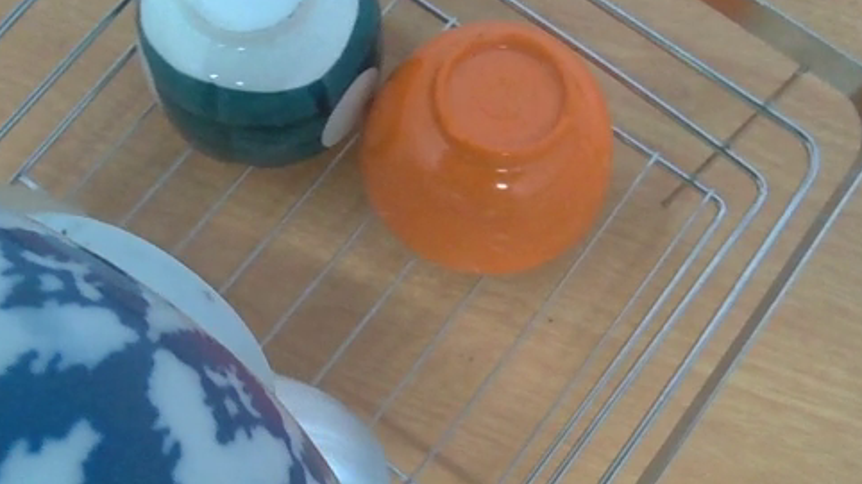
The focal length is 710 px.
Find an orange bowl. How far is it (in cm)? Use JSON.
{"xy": [489, 134], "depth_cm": 27.7}
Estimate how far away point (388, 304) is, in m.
0.346
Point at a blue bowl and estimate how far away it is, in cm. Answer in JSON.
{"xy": [258, 13], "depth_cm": 28.0}
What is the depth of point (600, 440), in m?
0.332
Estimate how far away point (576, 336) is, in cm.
34.1
